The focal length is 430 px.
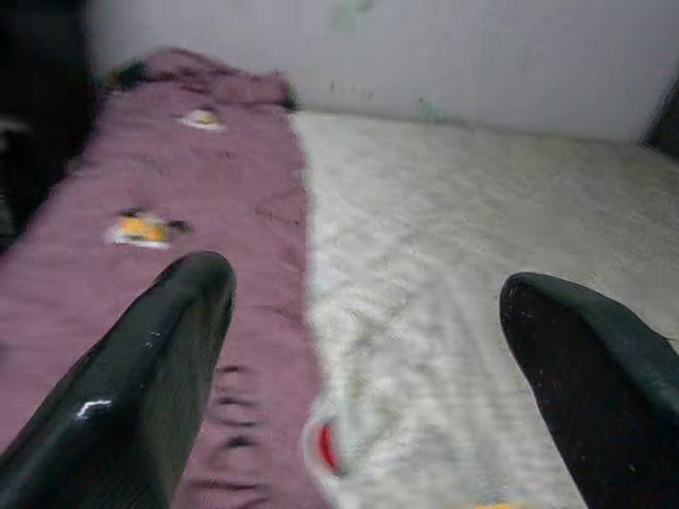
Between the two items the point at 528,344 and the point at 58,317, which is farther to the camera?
the point at 58,317

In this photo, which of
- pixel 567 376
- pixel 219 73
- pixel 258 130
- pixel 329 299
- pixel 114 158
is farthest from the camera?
pixel 219 73

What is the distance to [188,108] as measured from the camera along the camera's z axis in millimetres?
1046

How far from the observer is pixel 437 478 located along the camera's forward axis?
440 mm

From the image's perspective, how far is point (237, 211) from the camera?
2.478 feet

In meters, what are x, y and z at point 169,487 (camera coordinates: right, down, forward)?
(-0.029, 0.039, 0.071)

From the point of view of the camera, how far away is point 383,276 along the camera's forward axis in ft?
2.32

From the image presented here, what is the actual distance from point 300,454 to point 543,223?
76.6 centimetres

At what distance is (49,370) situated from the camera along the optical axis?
453 millimetres

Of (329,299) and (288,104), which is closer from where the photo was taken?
(329,299)

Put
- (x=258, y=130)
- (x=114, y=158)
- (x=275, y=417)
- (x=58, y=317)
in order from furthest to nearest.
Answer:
(x=258, y=130)
(x=114, y=158)
(x=58, y=317)
(x=275, y=417)

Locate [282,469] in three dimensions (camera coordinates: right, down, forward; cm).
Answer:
(-5.5, 19.5, 38.9)

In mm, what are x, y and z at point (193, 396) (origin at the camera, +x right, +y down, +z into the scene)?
(-28, 26, 79)

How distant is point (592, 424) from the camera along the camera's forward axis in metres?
0.07

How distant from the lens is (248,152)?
944 millimetres

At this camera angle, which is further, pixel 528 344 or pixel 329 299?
pixel 329 299

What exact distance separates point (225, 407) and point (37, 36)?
3.113 feet

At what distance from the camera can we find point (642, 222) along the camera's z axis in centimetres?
103.5

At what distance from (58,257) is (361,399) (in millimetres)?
465

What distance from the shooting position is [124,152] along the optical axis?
0.86 meters

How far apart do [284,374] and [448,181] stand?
2.404 ft

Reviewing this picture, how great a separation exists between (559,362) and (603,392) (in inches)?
0.50

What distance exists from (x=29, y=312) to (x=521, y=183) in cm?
106.3
